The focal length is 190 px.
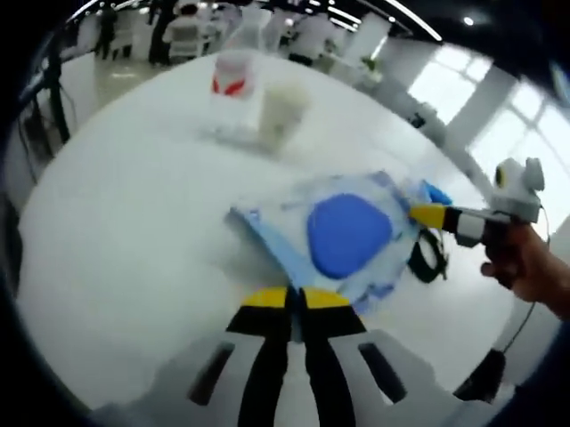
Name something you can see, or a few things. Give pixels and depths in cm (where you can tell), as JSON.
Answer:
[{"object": "round white table", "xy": [134, 222], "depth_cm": 13.3}, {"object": "clear plastic bag", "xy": [294, 218]}, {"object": "red-labelled bottle", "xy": [233, 84], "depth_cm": 17.4}, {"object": "paper cup", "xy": [283, 108], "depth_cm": 20.1}]

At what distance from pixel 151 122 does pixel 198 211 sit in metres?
0.187

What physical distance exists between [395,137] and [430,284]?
20.59 inches

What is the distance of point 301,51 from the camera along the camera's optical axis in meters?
1.815

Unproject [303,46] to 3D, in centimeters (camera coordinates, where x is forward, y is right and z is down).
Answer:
(175.8, 13.5, -209.0)

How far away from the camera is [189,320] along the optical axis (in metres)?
0.112

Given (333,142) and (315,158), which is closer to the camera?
(315,158)

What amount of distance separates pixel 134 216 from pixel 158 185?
44 millimetres

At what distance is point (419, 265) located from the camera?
22.7 cm

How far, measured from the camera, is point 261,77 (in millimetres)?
439

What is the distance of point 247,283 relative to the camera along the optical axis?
148mm

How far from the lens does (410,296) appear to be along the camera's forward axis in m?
0.199

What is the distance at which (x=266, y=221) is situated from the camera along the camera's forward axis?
16.0 cm

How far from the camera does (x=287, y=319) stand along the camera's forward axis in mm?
81

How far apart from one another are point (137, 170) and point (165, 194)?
0.187ft

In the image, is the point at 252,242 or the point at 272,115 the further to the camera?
the point at 272,115

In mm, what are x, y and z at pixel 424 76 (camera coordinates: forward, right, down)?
(2413, 2671, -2698)

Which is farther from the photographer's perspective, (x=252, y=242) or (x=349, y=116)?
(x=349, y=116)
